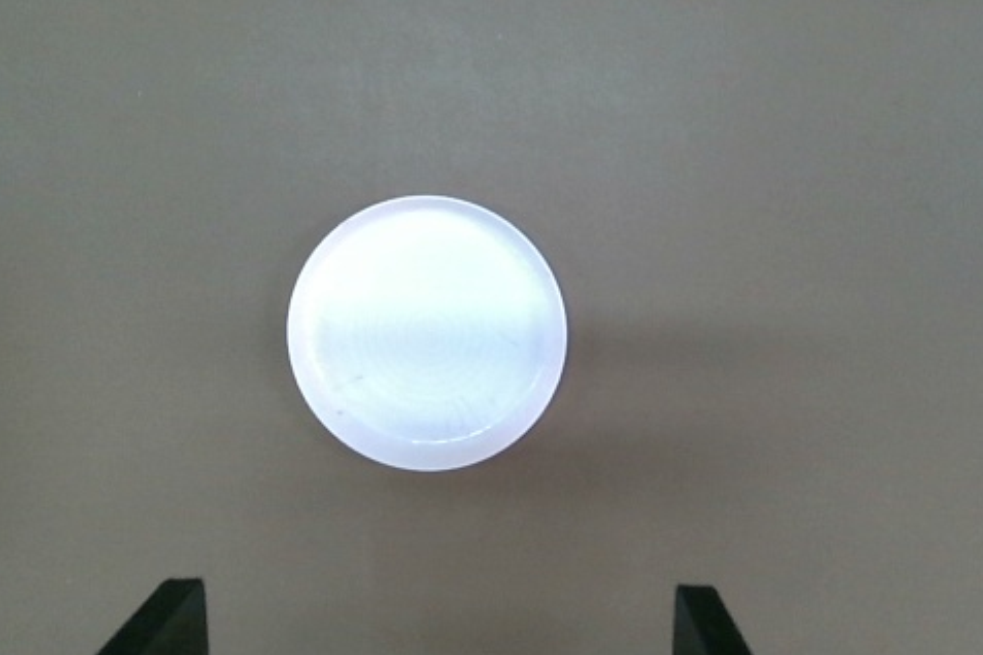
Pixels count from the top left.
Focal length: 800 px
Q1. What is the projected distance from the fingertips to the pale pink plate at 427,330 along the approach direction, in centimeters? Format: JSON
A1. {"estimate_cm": 38.0}

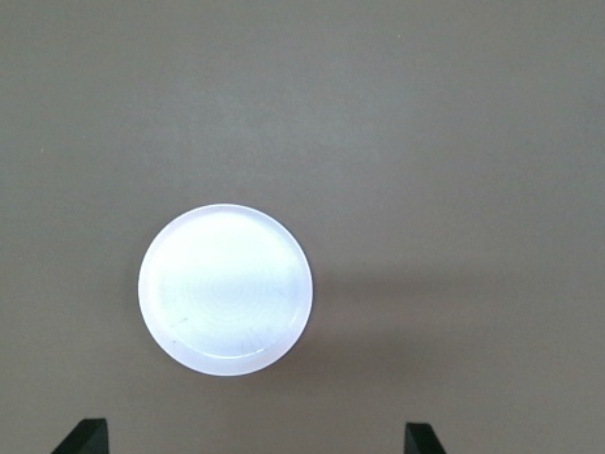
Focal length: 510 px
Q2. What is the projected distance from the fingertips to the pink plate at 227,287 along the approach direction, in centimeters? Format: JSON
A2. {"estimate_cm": 38.5}

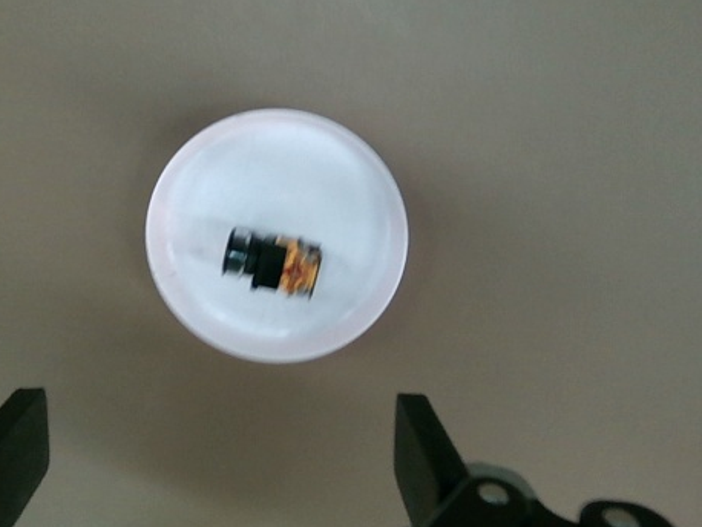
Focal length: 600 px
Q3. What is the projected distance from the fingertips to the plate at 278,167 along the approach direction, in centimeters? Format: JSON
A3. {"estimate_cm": 26.4}

